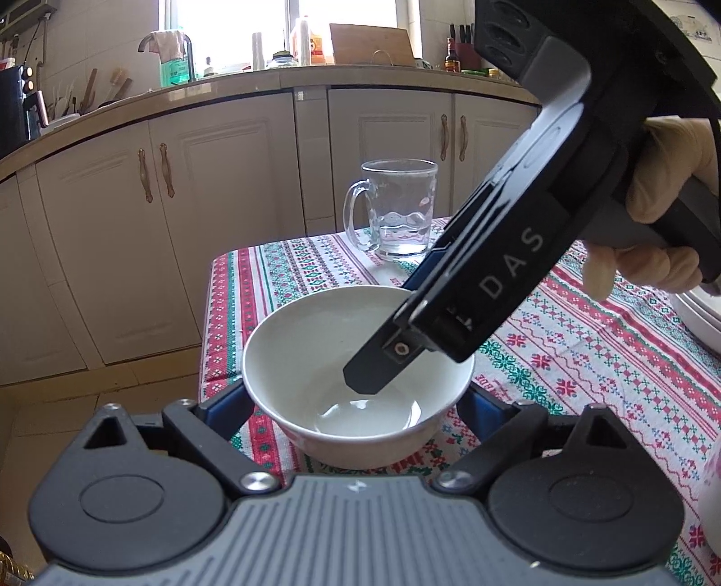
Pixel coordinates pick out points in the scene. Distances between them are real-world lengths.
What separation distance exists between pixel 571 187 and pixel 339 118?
0.849m

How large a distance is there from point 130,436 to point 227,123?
0.823 m

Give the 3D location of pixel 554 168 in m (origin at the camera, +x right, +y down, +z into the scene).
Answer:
(0.047, -0.032, 0.065)

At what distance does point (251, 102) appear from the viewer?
68.4cm

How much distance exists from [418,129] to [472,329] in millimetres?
932

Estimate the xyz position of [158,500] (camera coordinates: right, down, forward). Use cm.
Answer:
(-3.5, 3.5, 4.4)

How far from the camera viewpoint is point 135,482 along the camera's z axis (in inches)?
1.86

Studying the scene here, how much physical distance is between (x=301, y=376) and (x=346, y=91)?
81.2cm

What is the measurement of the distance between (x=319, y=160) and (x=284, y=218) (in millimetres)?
182

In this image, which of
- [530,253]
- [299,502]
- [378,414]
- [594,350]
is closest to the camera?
[299,502]

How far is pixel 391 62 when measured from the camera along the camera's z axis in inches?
42.64

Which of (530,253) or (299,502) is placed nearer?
(299,502)

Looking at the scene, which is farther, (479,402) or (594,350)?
(594,350)

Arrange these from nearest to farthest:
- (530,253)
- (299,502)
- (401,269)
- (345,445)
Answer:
(299,502), (530,253), (345,445), (401,269)

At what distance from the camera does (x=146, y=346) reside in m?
0.895

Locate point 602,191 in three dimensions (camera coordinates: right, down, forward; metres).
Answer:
(0.058, -0.026, 0.060)

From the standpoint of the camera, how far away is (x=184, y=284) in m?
0.852

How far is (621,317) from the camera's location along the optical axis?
9.26 inches

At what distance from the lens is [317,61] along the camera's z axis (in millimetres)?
1050

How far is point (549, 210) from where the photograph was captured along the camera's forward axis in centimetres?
6.8

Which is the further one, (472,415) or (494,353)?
(494,353)

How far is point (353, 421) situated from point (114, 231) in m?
0.875

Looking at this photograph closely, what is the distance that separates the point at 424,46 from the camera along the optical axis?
1.120 meters
